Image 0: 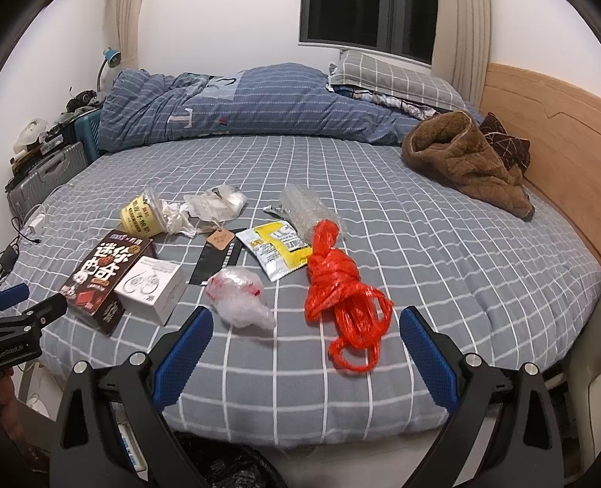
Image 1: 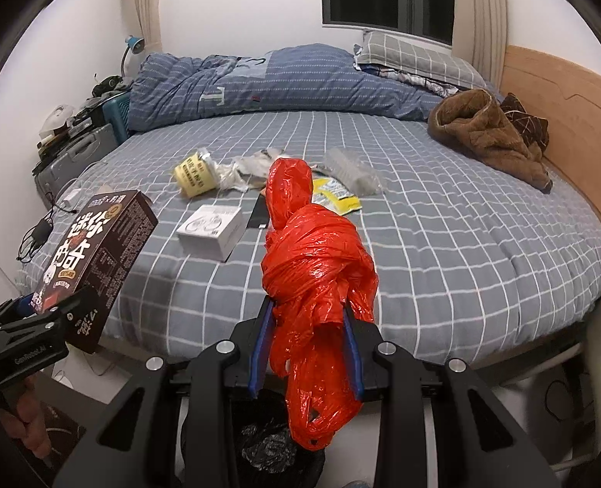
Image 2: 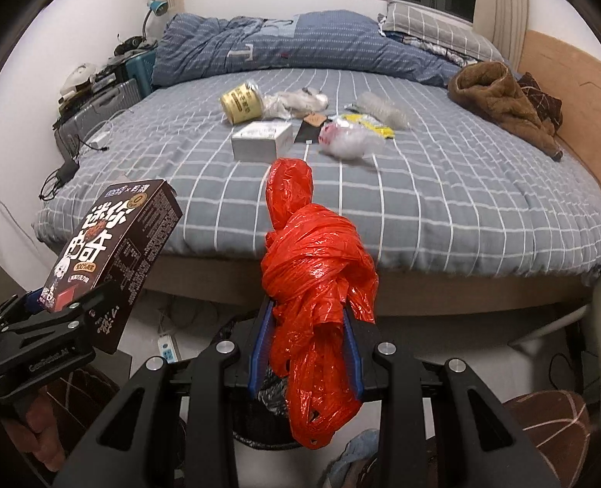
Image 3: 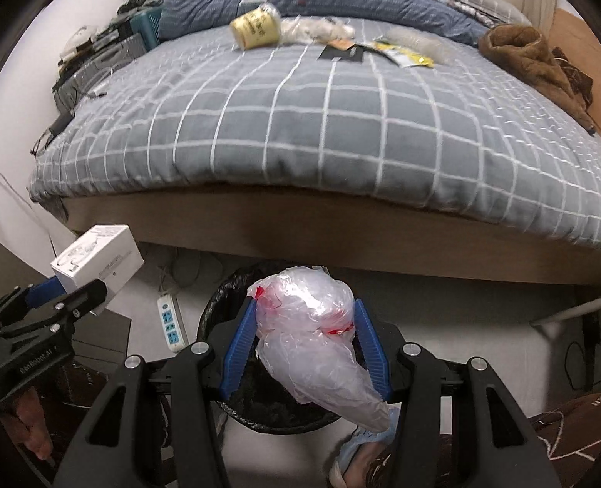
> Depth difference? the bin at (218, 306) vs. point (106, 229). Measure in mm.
221 millimetres
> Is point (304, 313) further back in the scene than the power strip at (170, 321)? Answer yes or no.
No
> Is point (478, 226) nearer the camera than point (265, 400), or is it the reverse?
Point (478, 226)
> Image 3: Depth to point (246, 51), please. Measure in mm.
294 millimetres
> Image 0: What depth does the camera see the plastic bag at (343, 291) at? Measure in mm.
240 millimetres
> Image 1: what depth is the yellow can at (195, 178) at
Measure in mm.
369 millimetres
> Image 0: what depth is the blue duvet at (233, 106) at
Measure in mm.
792 millimetres
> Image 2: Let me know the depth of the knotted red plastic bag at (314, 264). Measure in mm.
105 millimetres
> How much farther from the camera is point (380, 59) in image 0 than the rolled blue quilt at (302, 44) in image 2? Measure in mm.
235 millimetres
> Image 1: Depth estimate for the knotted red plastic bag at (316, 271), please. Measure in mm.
105 millimetres
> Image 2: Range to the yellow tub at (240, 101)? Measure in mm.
374 millimetres
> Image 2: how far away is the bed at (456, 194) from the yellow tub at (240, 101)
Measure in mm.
396 millimetres
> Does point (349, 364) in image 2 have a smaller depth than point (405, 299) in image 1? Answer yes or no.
Yes
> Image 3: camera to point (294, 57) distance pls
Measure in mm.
261 millimetres
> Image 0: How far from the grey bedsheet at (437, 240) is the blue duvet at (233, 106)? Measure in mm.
847 millimetres
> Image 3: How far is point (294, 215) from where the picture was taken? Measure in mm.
279 millimetres
